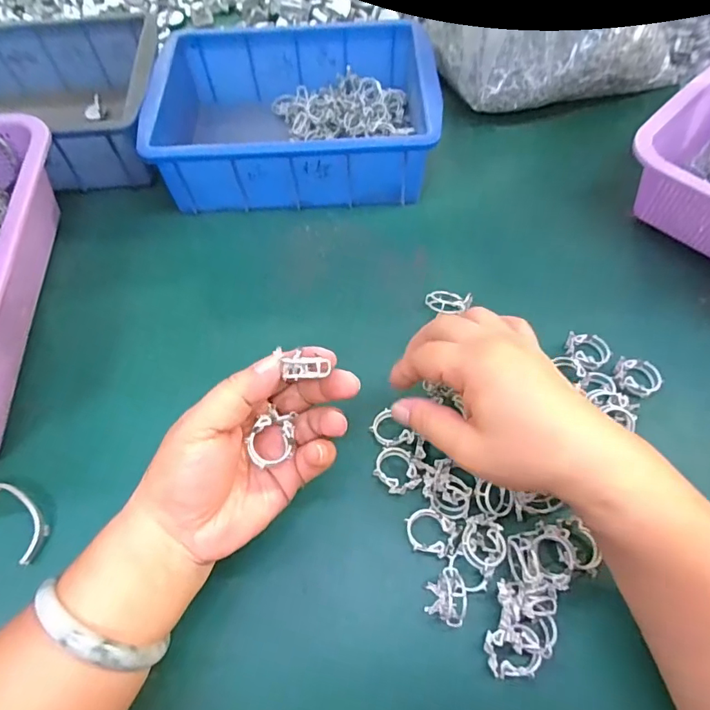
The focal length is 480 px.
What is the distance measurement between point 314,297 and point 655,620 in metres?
0.295

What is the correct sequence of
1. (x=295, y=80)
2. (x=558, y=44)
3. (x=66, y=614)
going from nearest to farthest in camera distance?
1. (x=66, y=614)
2. (x=558, y=44)
3. (x=295, y=80)

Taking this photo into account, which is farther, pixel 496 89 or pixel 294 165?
pixel 496 89

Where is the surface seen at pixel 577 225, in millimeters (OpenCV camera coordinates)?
(194, -113, 417)

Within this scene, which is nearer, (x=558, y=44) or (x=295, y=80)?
(x=558, y=44)

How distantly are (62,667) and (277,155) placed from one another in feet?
1.157

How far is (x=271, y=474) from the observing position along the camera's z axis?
26.3 centimetres

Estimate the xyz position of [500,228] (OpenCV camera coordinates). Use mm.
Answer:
(127, -111, 417)

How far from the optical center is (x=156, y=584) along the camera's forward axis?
0.228 meters

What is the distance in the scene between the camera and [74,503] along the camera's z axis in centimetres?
31.5

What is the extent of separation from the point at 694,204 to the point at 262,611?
1.338ft

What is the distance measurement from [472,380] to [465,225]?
23.2cm

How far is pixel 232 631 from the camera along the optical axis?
278mm

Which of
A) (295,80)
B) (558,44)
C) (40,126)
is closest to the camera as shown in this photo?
(40,126)

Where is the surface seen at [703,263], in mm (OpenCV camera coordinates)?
(288, -76, 394)

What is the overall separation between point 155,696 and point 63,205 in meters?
0.405

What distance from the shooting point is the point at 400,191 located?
1.372 feet

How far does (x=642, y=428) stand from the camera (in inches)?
12.67

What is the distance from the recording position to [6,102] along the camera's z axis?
51.0cm

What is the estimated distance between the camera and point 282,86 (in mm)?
492

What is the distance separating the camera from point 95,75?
50.9 cm

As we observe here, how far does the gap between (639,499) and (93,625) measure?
0.804ft

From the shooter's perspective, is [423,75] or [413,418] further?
[423,75]
